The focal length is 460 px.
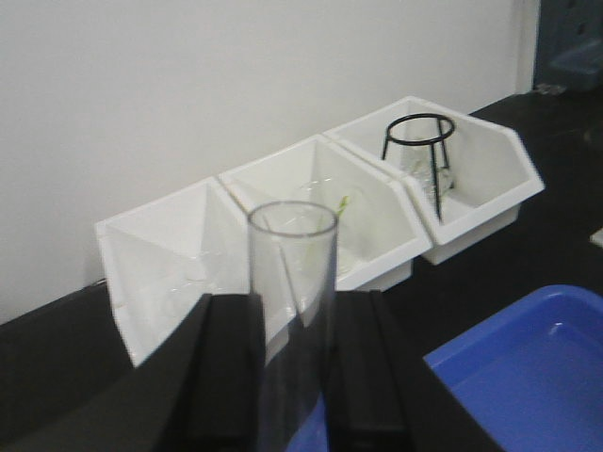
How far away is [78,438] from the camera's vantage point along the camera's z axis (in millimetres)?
63

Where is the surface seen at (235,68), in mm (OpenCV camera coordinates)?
(-77, -188, 622)

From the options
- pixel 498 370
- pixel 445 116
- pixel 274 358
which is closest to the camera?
pixel 274 358

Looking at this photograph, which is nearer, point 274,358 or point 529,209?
point 274,358

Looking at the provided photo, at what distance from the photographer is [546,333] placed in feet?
1.465

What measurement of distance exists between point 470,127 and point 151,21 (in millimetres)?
413

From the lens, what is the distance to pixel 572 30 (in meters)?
0.837

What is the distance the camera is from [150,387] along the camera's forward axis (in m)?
0.079

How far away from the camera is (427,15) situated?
72.3cm

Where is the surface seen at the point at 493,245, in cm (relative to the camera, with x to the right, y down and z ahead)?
(24.1, 4.4, 56.2)

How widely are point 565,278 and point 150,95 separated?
0.526 meters

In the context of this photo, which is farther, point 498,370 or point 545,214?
point 545,214

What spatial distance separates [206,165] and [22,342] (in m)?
0.325

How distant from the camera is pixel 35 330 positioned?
0.600 m

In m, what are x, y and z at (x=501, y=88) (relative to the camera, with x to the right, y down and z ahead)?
(0.386, -0.224, 0.864)

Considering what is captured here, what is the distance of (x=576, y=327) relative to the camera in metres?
0.444

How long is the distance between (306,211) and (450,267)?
18.68 inches

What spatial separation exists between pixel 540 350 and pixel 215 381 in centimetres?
43.4

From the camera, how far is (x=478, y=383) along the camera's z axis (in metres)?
0.420

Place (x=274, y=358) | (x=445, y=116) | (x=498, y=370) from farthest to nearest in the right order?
(x=445, y=116), (x=498, y=370), (x=274, y=358)

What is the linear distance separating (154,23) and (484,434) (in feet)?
1.905

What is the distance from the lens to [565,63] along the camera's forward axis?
2.701ft
